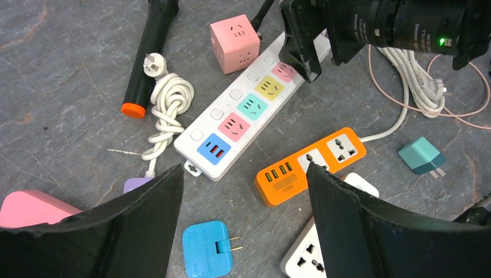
Which direction, right or left from the camera's perspective, does the white plug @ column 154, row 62 travel if someone pushes it directly toward the orange power strip? Answer in JSON.
Answer: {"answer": "right"}
With the photo rotated by two full turns, is the pink socket cube @ column 234, row 36 to the right or left of the white plug? Answer in JSON.
Answer: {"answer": "right"}
Suppose the photo is turned upside down. Does the orange power strip end up nearer the top than the white plug? Answer in JSON.
Answer: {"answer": "yes"}
